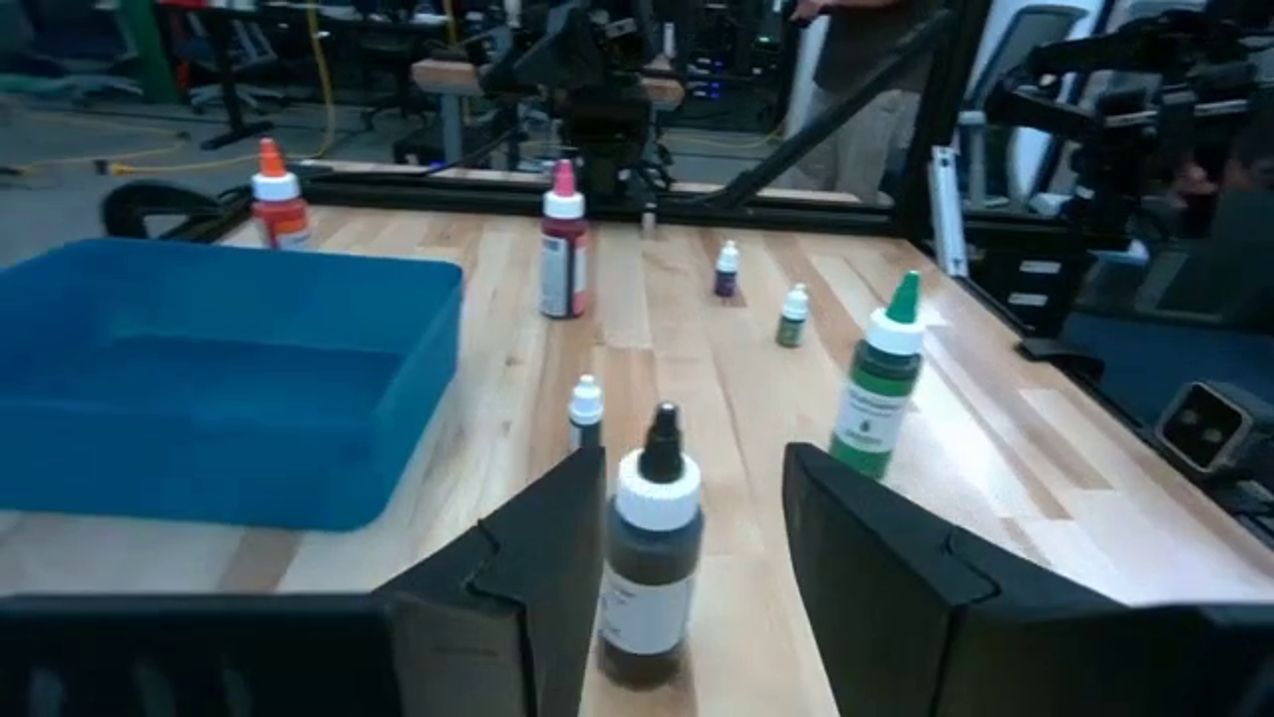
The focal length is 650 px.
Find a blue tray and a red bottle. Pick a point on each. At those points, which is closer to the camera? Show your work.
Blue tray: pixel (227, 375), depth ≈ 40.7 cm
Red bottle: pixel (564, 241), depth ≈ 48.6 cm
Depths: 40.7 < 48.6
Closer: blue tray
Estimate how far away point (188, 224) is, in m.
0.60
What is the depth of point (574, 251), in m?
0.49
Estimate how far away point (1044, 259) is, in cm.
77.4
